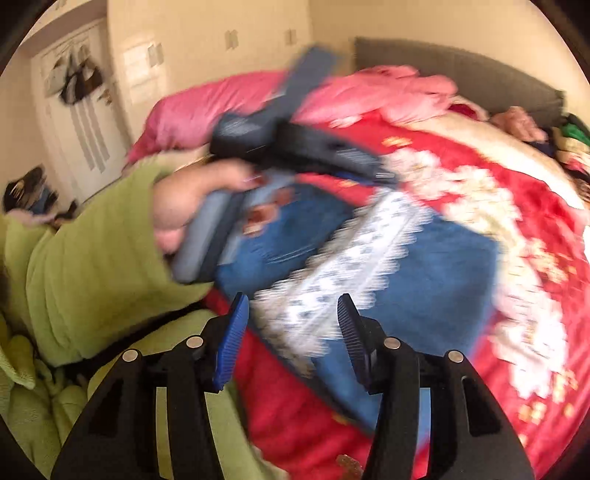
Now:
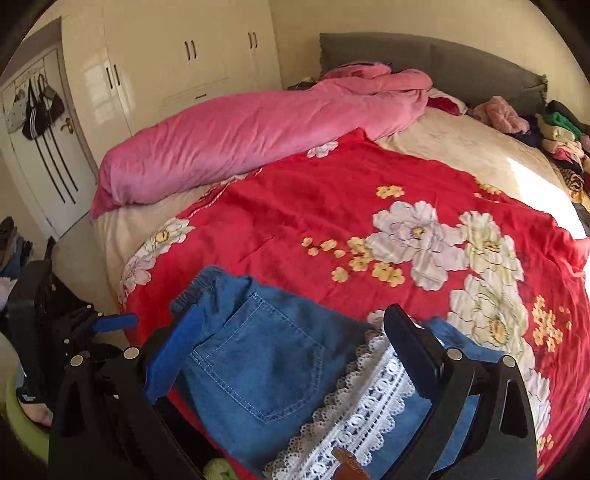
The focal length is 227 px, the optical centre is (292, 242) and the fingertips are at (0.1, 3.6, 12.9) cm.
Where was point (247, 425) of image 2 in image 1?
[253, 263]
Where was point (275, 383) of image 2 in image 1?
[285, 236]
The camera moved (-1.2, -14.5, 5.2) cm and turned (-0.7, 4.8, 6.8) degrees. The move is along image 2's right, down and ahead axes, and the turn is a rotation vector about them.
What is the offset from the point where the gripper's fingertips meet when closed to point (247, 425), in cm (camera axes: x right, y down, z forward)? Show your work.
Match in image 1: (253, 263)
Lens distortion: too large to triangulate
Estimated depth ≈ 15.8 cm
Right of the camera ≈ -4.3 cm
Down from the camera ≈ 17.2 cm
From the fingertips = (right, down, depth) - fingertips = (-4.3, 17.2, 15.8) - (0.1, 3.6, 12.9) = (-4.4, 13.6, 2.9) cm
Between the fingers? no
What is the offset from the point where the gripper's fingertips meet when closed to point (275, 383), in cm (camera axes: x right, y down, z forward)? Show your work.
Match in image 1: (285, 236)
Lens distortion: too large to triangulate
Estimated depth ≈ 18.9 cm
Right of the camera ≈ -1.7 cm
Down from the camera ≈ 13.7 cm
From the fingertips = (right, down, depth) - fingertips = (-1.7, 13.7, 18.9) - (0.1, 3.6, 12.9) = (-1.8, 10.1, 6.0) cm
Between the fingers? no
